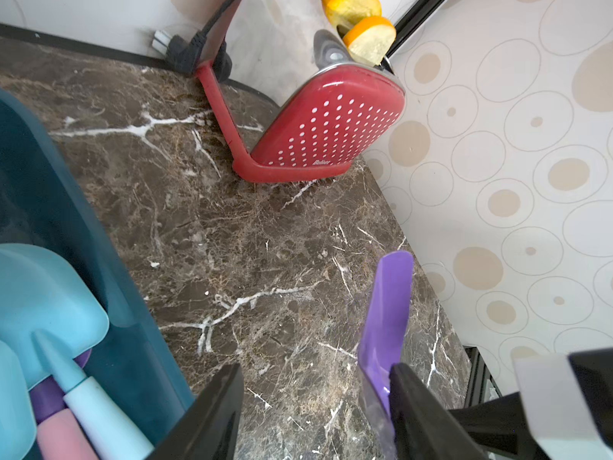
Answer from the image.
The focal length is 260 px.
Which lies at the greater depth: the spot at pixel x=184, y=178 or the spot at pixel x=581, y=39?
A. the spot at pixel x=184, y=178
B. the spot at pixel x=581, y=39
B. the spot at pixel x=581, y=39
Please identify which of the spot at pixel x=285, y=423 and the spot at pixel x=296, y=223 is nearest the camera.
A. the spot at pixel x=296, y=223
B. the spot at pixel x=285, y=423
B. the spot at pixel x=285, y=423
Depth check: is the spot at pixel x=523, y=67 in front of the spot at pixel x=92, y=356 from the camera's point of view?
A. Yes
B. No
B. No
Range to the spot at pixel x=371, y=265?
A. 6in
B. 4in
C. 11in
D. 19in
D. 19in
